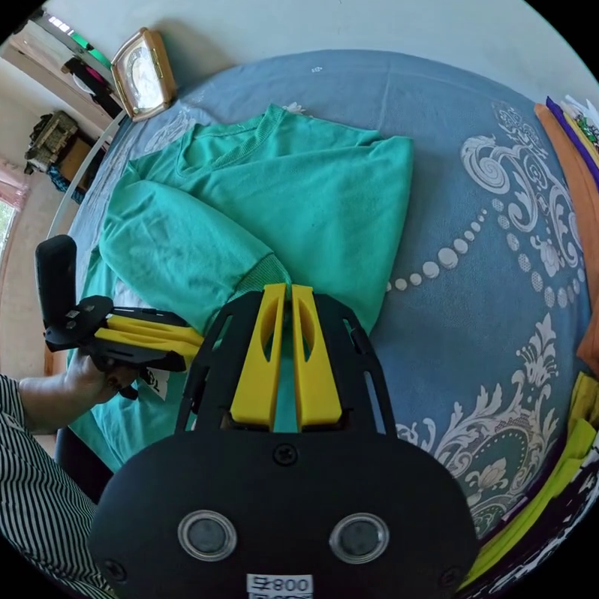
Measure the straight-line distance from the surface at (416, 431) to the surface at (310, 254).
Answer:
approx 10.8 inches
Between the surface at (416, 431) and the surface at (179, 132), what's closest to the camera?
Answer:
The surface at (416, 431), I think.
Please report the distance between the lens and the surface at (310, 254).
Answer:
Depth: 11.3 inches.
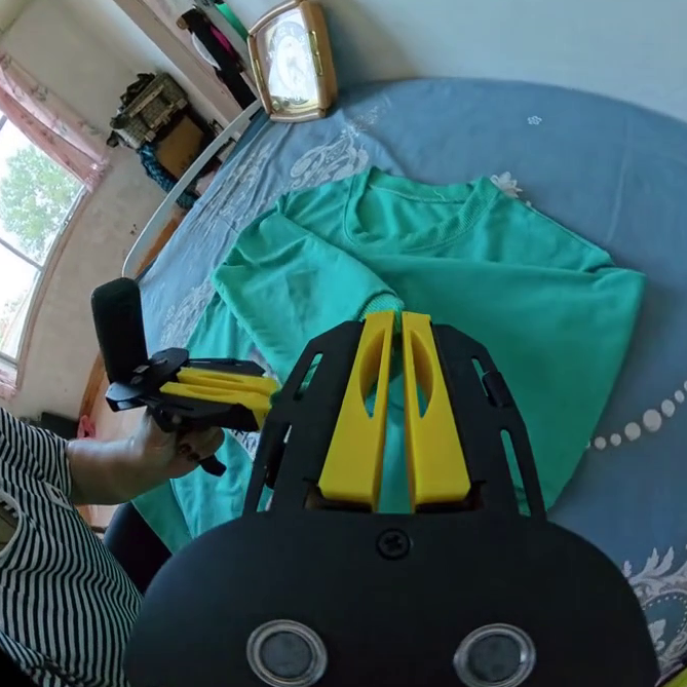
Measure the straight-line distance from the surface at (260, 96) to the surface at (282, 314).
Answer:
approx 48.3 inches
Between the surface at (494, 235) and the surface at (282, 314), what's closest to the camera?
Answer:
The surface at (494, 235), I think.
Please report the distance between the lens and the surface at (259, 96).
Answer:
Depth: 43.4 inches.
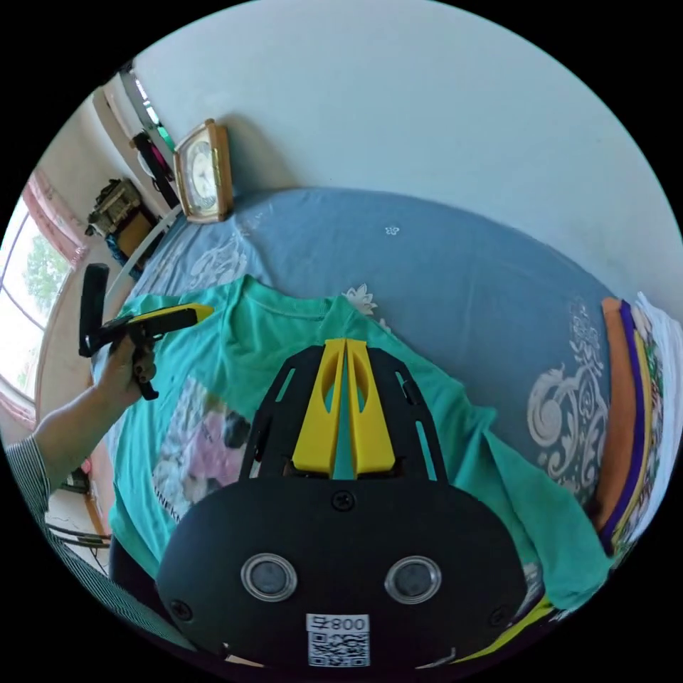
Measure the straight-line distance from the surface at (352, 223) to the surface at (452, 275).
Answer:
approx 11.6 inches
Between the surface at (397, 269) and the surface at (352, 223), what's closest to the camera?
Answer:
The surface at (397, 269), I think.
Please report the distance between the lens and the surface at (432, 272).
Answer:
Depth: 14.4 inches.
